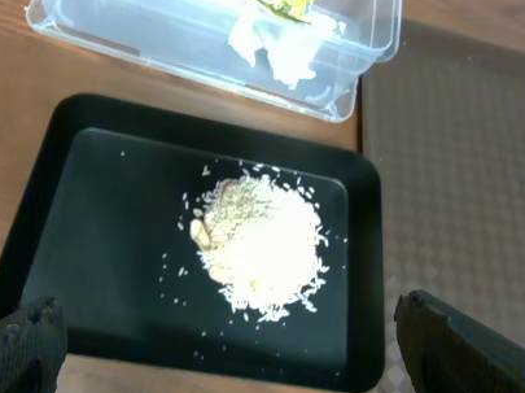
Side to side, the width of the black tray located at (127, 152) is about eight inches.
The maximum extent of the black tray located at (127, 152) is roughly eleven inches.
